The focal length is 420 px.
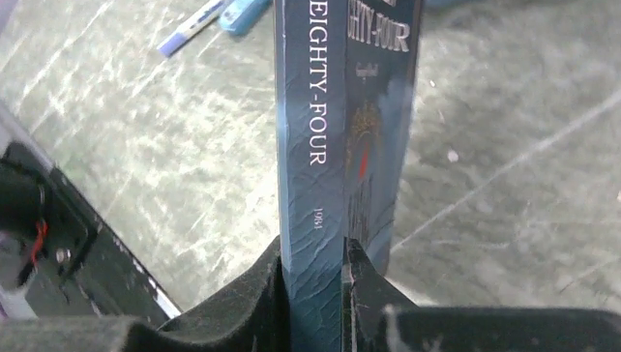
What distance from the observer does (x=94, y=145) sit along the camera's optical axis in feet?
1.506

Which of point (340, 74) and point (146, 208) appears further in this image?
point (146, 208)

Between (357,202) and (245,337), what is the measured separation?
63 mm

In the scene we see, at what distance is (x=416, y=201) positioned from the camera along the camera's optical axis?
0.279 meters

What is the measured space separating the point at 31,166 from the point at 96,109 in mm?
108

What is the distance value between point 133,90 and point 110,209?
123mm

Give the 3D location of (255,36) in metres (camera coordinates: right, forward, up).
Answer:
(-0.047, 0.378, 0.123)

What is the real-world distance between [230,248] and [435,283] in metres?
0.168

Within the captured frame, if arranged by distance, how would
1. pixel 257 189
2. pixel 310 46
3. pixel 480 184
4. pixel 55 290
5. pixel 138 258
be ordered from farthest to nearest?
pixel 55 290, pixel 138 258, pixel 257 189, pixel 480 184, pixel 310 46

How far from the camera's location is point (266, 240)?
330 mm

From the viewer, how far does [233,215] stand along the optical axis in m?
0.351

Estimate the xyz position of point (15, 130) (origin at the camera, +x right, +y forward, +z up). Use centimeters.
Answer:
(-36.0, 53.6, 5.6)

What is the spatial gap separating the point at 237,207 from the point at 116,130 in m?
0.184

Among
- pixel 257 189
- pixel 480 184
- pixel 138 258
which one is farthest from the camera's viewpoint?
pixel 138 258

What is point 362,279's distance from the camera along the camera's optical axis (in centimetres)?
10.0

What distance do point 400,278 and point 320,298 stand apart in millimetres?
178

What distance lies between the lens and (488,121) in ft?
0.874

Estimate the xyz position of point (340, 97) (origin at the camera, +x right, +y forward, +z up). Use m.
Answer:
(0.007, 0.099, 0.018)

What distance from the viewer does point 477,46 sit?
280 millimetres

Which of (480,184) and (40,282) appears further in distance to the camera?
(40,282)

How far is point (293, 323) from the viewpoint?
4.30 inches

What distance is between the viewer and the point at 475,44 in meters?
0.281
